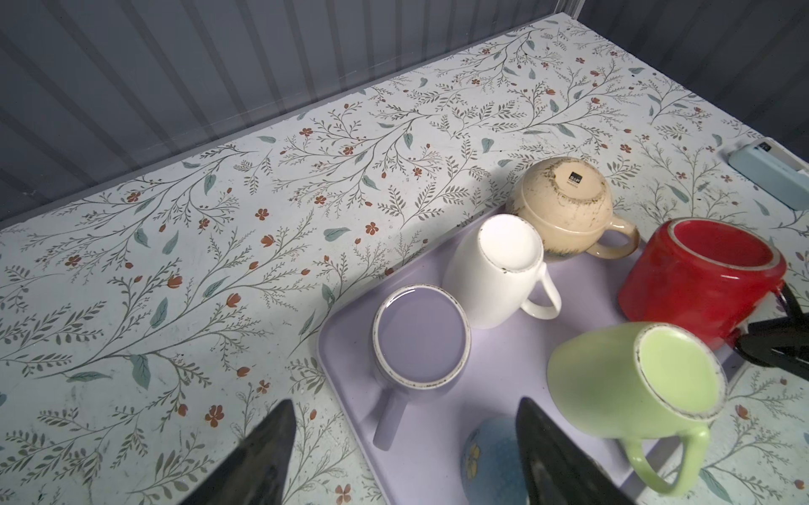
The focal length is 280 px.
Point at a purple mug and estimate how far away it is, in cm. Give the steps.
Position in the image: (419, 330)
Edge pixels: (374, 367), (464, 366)
Apparent span = √((464 − 374)² + (367 − 366)²) = 90 px
Real span ≈ 6.5 cm
Depth = focal length × real span ÷ apparent span = 280 × 6.5 ÷ 90 = 20.2 cm
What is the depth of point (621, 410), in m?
0.198
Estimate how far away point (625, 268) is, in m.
0.335
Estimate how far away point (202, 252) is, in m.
0.338
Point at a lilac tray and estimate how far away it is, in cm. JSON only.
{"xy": [417, 472], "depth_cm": 24.4}
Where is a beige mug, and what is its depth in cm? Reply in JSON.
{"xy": [560, 197], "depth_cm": 26.9}
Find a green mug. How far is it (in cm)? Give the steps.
Position in the image: (636, 377)
Edge pixels: (607, 437), (691, 333)
Apparent span = √((691 − 607)² + (437 − 333)²) = 134 px
Real span ≈ 9.6 cm
Depth = focal length × real span ÷ apparent span = 280 × 9.6 ÷ 134 = 20.1 cm
